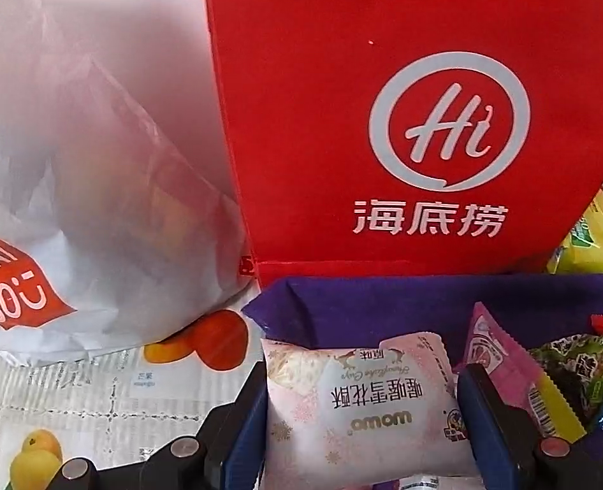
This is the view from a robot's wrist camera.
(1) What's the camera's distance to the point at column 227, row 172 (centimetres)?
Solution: Looks like 31.7 cm.
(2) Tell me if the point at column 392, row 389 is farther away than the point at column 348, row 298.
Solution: No
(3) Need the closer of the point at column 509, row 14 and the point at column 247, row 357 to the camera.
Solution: The point at column 509, row 14, I think.
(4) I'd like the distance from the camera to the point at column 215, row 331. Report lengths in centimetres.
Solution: I'd estimate 28.0 cm.
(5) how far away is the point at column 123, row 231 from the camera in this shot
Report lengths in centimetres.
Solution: Somewhere near 19.8 cm.
